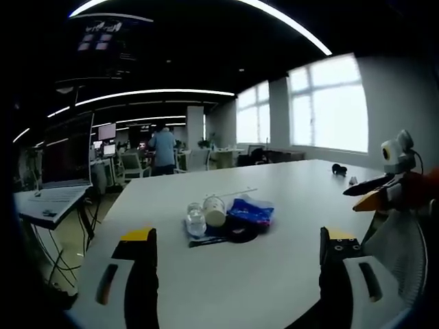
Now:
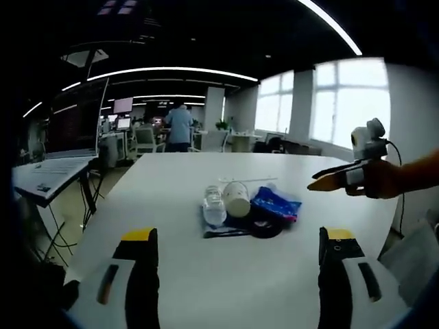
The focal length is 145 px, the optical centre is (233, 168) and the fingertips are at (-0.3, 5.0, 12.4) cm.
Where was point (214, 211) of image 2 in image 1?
[196, 224]
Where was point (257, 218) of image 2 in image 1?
[235, 227]
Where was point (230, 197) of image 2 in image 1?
[207, 210]
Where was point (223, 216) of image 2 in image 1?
[204, 228]
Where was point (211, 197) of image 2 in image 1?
[193, 212]
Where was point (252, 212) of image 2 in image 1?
[229, 222]
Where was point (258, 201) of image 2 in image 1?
[234, 211]
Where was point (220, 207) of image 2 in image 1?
[201, 220]
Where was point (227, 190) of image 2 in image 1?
[205, 205]
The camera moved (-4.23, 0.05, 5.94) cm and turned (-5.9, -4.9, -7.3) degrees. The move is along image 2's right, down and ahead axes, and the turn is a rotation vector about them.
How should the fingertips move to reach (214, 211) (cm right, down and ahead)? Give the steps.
Match in image 1: (196, 224)
Lens distortion: too large to triangulate
Estimated depth ≈ 32.6 cm
Right of the camera ≈ -4.4 cm
Down from the camera ≈ 9.9 cm
Offset = (right, down, depth) − fingertips = (-4.4, 9.9, 32.6) − (-0.3, 5.0, 12.4) = (-4.1, 4.9, 20.2) cm
Would closing now pinch that exact spot? no
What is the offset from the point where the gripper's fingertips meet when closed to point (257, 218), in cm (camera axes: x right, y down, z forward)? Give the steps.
Match in image 1: (235, 227)
Lens distortion: too large to triangulate
Estimated depth ≈ 35.3 cm
Right of the camera ≈ 6.1 cm
Down from the camera ≈ 12.8 cm
Offset = (right, down, depth) − fingertips = (6.1, 12.8, 35.3) − (-0.3, 5.0, 12.4) = (6.4, 7.8, 22.9) cm
Would closing now pinch that exact spot? no
